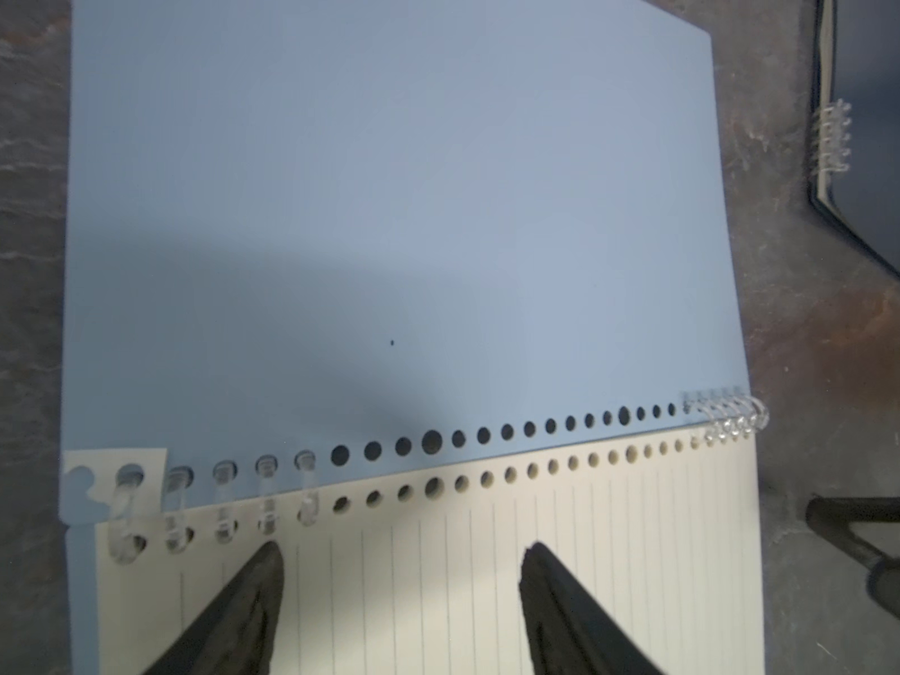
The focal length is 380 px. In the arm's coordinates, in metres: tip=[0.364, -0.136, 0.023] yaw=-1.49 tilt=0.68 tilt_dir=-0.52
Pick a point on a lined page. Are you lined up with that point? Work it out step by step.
Lined page: at (403, 575)
Spot straight below the gripper: (382, 530)
Error right in the picture ≈ 0.006 m
Error up in the picture ≈ -0.013 m
Picture right, in the arm's axes = (cos(yaw), sin(yaw)) = (cos(-1.49), sin(-1.49)) = (0.081, -0.997)
Picture up, in the arm's axes = (-sin(yaw), cos(yaw)) = (0.997, 0.081)
Move = error right × picture right + error up × picture up = 0.006 × (0.081, -0.997) + (-0.013) × (0.997, 0.081) = (-0.012, -0.007) m
Target = tip + move = (0.364, -0.136) + (-0.012, -0.007) = (0.352, -0.143) m
Distance to move = √((-0.012)² + (-0.007)²) = 0.014 m
Lined up (within 0.02 m)? 0.014 < 0.02, so yes
